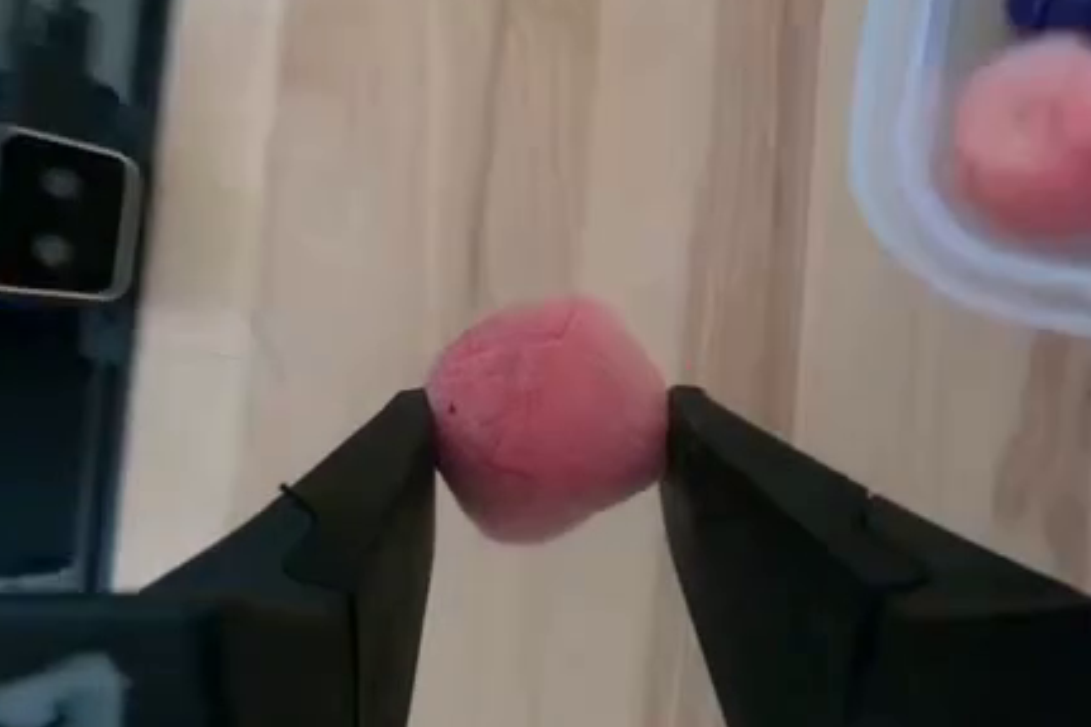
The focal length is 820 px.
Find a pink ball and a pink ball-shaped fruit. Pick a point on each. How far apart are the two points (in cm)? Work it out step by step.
Pink ball: at (545, 391), depth: about 9.7 cm
Pink ball-shaped fruit: at (1066, 130), depth: about 11.5 cm
Difference in the image plane: about 8.3 cm
Depth difference = 11.5 - 9.7 = 1.8 cm
Total distance = sqrt(difference in the image plane^2 + depth difference^2) = sqrt(8.3^2 + 1.8^2) = 8.5 cm
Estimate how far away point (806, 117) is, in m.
0.161
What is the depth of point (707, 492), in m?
0.085
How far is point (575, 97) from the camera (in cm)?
18.5
